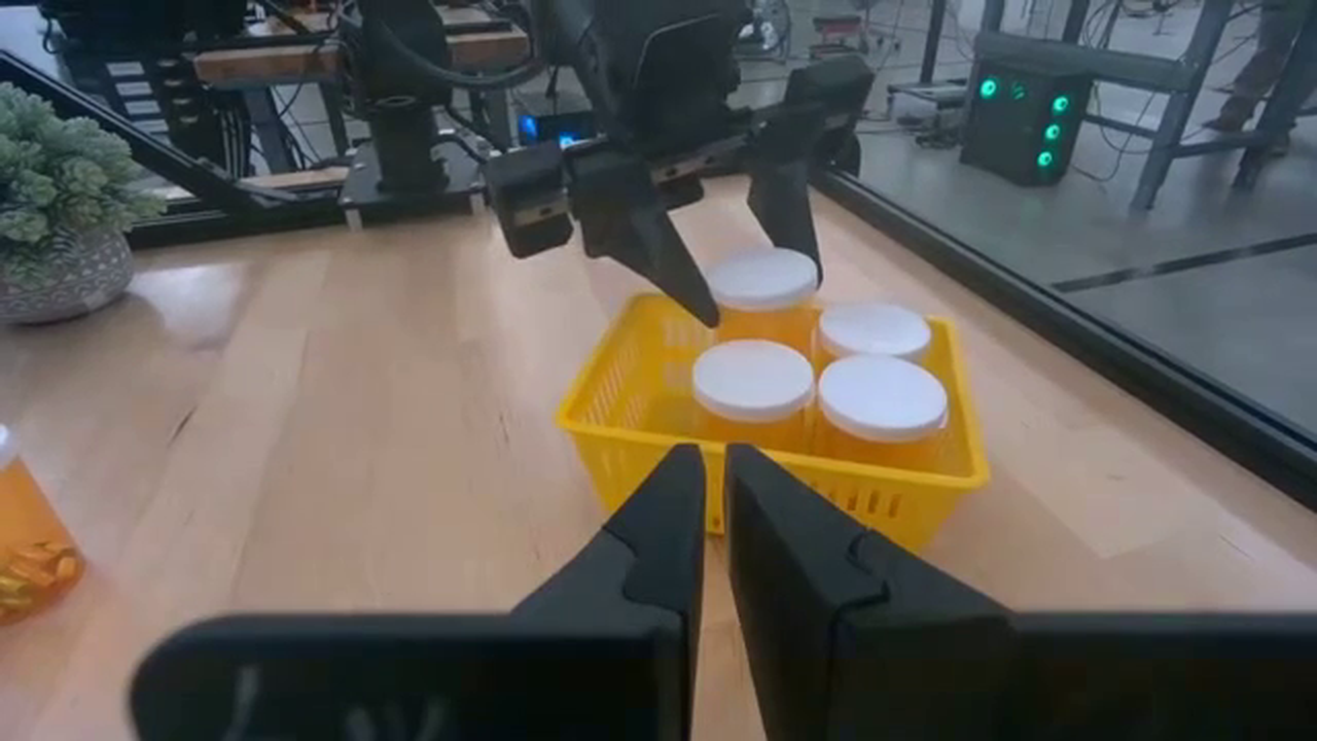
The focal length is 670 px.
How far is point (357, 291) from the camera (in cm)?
47.8
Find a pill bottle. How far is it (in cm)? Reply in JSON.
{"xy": [38, 554], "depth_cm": 25.0}
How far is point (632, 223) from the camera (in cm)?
28.7
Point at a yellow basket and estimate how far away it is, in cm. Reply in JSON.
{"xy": [628, 410], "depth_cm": 30.4}
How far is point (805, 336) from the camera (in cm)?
29.6
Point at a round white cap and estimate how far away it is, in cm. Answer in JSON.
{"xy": [766, 278], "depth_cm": 27.3}
